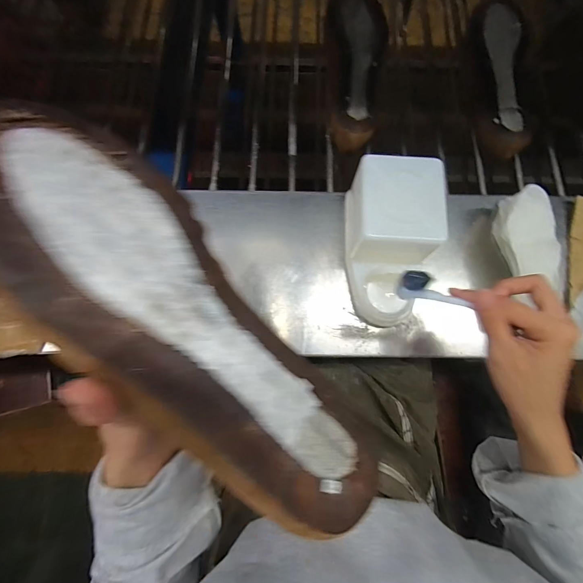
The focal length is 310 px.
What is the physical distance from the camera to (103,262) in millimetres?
143

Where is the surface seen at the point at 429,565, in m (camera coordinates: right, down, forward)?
(0.100, 0.198, 0.234)

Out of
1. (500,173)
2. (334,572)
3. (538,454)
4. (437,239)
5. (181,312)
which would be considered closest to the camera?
(181,312)

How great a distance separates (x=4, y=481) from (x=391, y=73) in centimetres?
164.2

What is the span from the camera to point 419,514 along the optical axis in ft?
0.91

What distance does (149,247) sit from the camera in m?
0.16

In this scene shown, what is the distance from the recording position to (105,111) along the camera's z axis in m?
0.84

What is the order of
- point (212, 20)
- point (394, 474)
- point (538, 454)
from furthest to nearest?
point (212, 20)
point (394, 474)
point (538, 454)

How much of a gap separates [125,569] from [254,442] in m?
0.18

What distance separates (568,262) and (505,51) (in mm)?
355

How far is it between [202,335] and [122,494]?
144mm

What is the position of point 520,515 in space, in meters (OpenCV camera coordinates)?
(0.203, 0.197, 0.279)

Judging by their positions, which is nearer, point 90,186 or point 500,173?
point 90,186

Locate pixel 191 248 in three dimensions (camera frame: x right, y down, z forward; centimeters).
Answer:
(-5.3, -2.4, 16.6)

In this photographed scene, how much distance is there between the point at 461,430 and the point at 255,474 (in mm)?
594

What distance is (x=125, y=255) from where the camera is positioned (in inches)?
5.86

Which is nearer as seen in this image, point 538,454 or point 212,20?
point 538,454

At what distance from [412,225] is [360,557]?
0.30 m

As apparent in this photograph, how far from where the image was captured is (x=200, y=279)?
163mm

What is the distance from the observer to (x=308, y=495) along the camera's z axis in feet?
0.49

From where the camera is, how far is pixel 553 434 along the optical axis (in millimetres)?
255

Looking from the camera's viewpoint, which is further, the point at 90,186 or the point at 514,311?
the point at 514,311

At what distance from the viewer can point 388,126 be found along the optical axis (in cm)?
51.7
